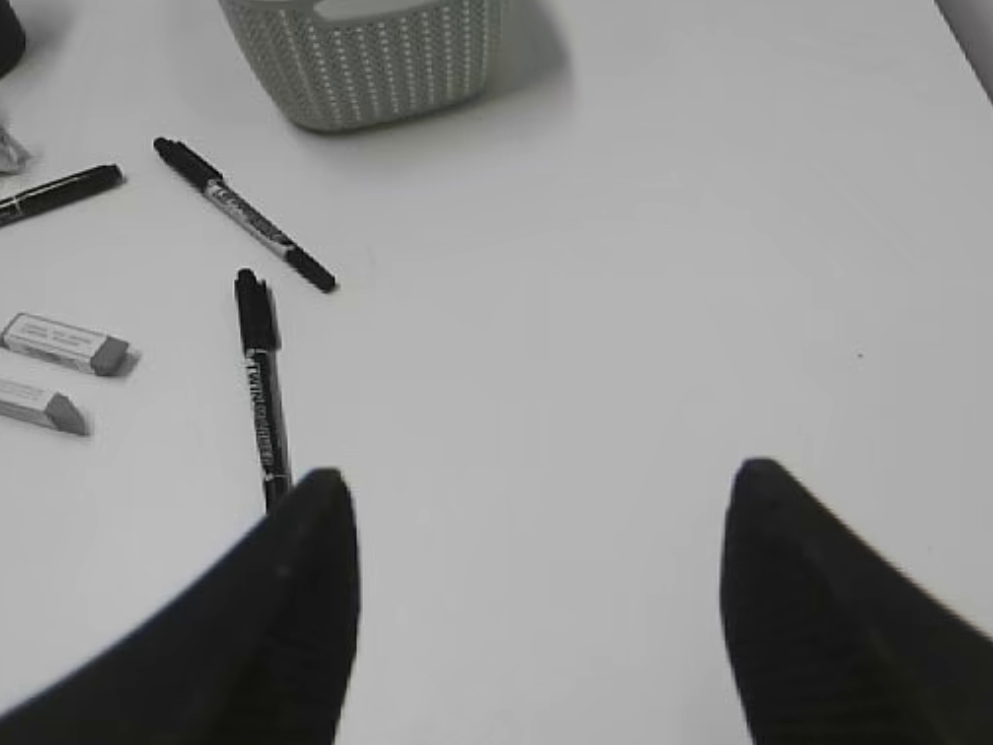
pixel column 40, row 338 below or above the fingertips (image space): above
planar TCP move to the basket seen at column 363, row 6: left by 83 mm / up by 21 mm
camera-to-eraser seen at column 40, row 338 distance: 424 mm
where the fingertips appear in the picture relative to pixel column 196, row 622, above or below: above
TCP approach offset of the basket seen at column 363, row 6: 416 mm
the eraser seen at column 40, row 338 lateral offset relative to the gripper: left by 214 mm
